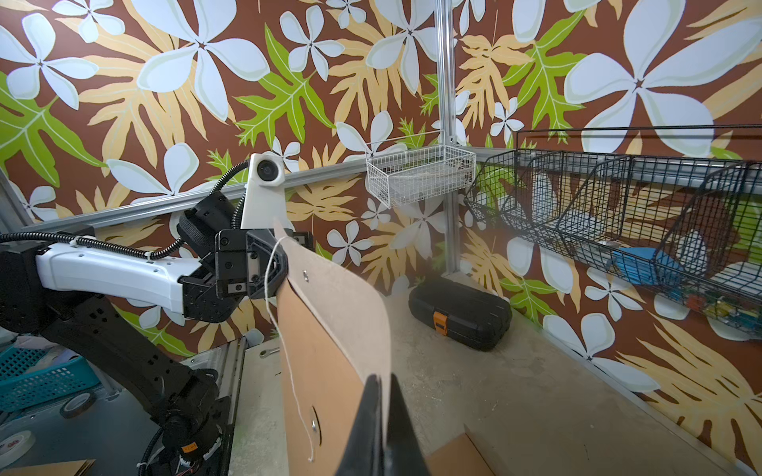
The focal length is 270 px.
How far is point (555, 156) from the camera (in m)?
0.517
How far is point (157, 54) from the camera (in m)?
0.546
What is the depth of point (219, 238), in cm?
26.7
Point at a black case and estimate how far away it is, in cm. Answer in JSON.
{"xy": [477, 313], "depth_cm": 65.1}
